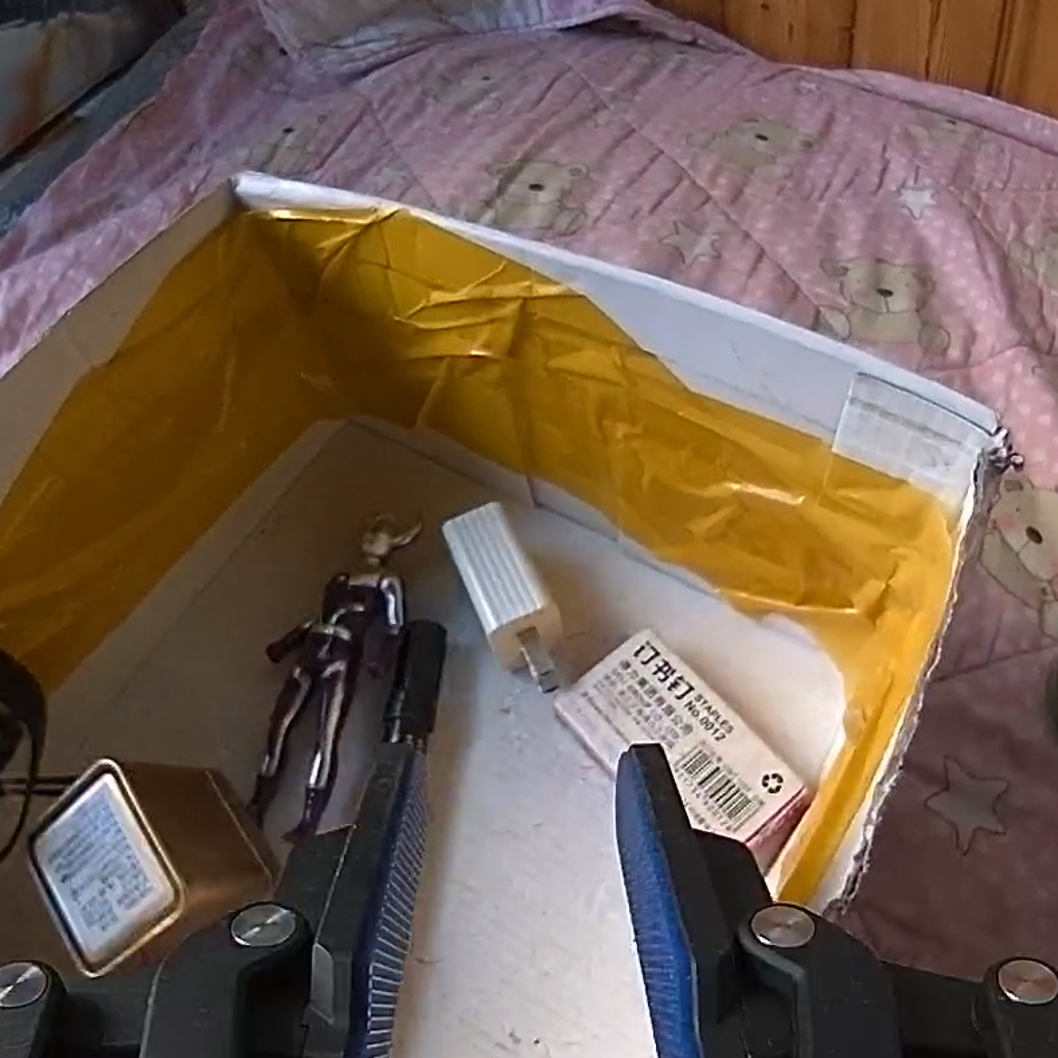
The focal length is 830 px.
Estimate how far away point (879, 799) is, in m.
0.107
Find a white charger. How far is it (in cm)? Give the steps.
Location: (503, 581)
Opposite edges: (472, 509), (550, 690)
Apparent size = sqrt((550 - 472)^2 + (690 - 509)^2) = 197 px
True size ≈ 6.0 cm
Distance = focal length * true size / apparent size = 830 * 6.0 / 197 = 25.3 cm
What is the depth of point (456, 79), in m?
0.458
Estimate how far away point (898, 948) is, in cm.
19.7
